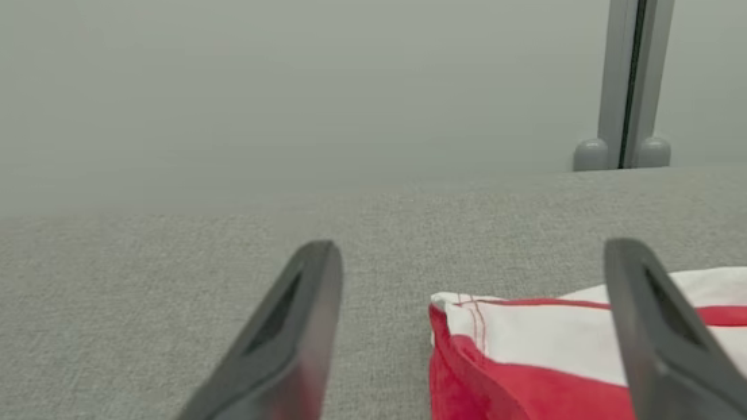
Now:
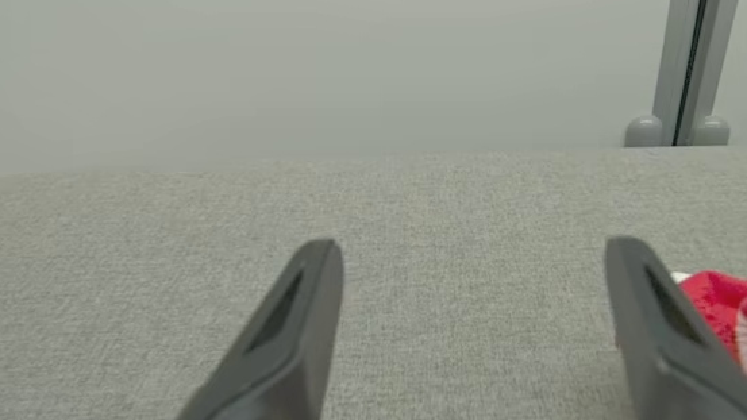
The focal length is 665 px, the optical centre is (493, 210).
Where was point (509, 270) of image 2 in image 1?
[441, 291]
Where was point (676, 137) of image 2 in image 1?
[621, 158]
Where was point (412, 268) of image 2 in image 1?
[354, 292]
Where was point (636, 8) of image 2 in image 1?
[576, 39]
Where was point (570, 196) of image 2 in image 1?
[501, 221]
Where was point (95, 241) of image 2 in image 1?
[63, 280]
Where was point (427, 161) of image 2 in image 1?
[373, 193]
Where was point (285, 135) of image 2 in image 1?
[247, 170]
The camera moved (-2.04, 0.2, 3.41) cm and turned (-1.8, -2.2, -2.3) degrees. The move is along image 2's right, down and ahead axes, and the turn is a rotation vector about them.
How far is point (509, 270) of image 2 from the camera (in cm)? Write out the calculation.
In image 1: (441, 291)
Lens distortion: small
With the camera's turn undone = (441, 291) rotated by (1.8, 2.2, 2.3) degrees = (464, 268)
Disparity in x = 464 - 509 = -45 px
Pixels from centre = 464 - 493 = -29 px
Depth = (focal length × move right - pixels from centre × move ahead) / disparity = (665 × (-2.04) - (-29) × 3.41) / (-45) = (-1356.6 - (-98.89)) / (-45) = -1257.71 / (-45) = 27.9 cm
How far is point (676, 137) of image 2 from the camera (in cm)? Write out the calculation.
In image 1: (621, 158)
Lens distortion: small
With the camera's turn undone = (621, 158) rotated by (1.8, 2.2, 2.3) degrees = (651, 142)
Disparity in x = 651 - 676 = -25 px
Pixels from centre = 651 - 493 = 158 px
Depth = (focal length × move right - pixels from centre × move ahead) / disparity = (665 × (-2.04) - 158 × 3.41) / (-25) = (-1356.6 - 538.78) / (-25) = -1895.38 / (-25) = 75.8 cm
